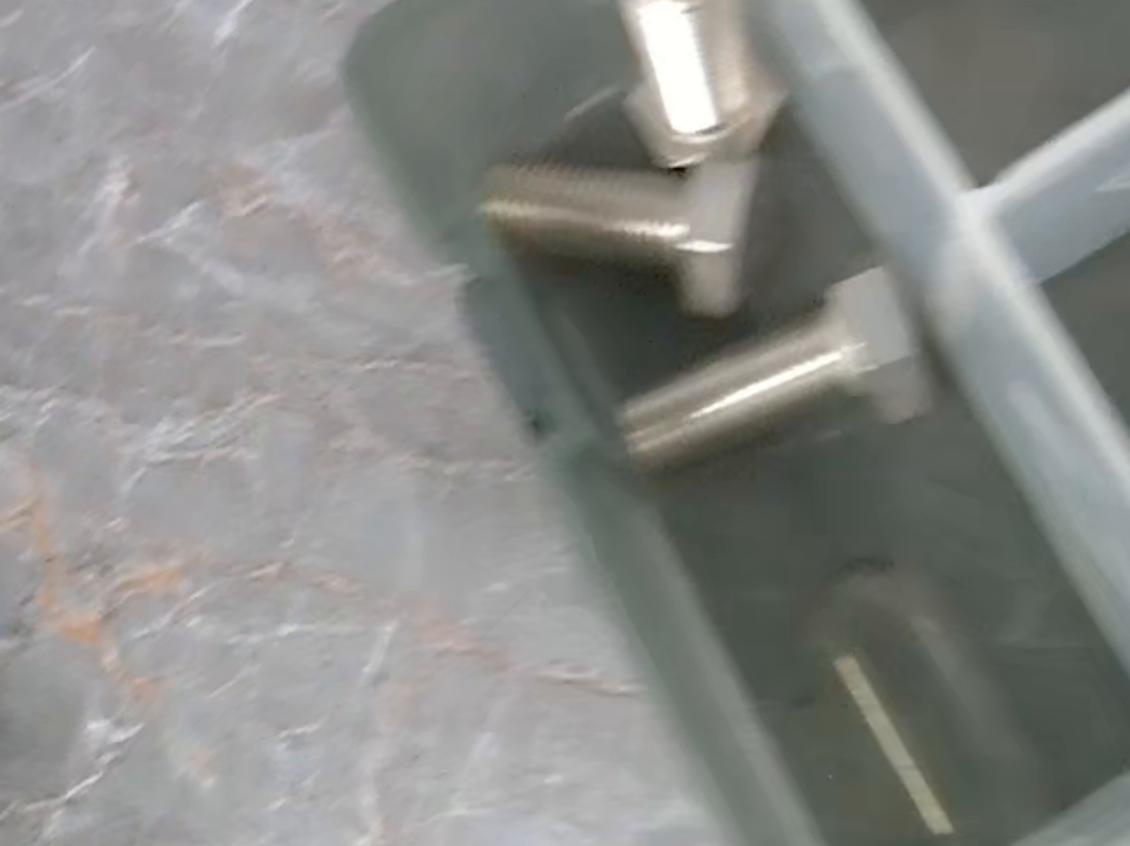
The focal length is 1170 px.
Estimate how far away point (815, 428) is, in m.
0.20
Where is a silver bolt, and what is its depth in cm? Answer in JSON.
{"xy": [852, 352], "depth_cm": 18.6}
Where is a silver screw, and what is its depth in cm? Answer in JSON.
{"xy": [701, 106], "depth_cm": 18.7}
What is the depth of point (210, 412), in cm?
22.9
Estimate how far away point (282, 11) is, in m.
0.24
